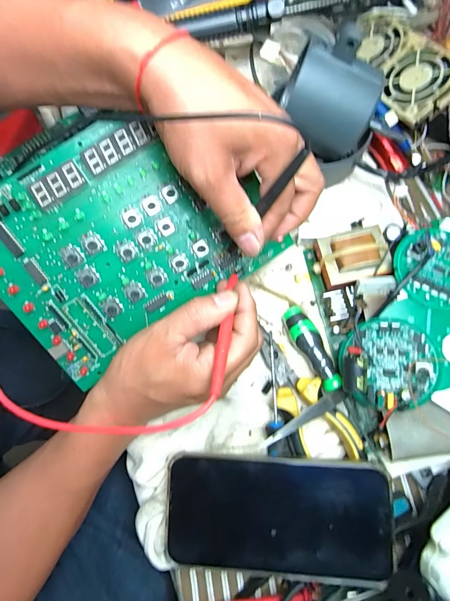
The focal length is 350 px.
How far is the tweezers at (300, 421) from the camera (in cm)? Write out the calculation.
Edges: (266, 449), (341, 391)
True span across the view ≈ 7.6 cm
Apparent span = √((341 - 266)² + (449 - 391)²) = 95 px
Distance from the camera = focal length × true span / apparent span = 350 × 7.6 / 95 = 28.0 cm
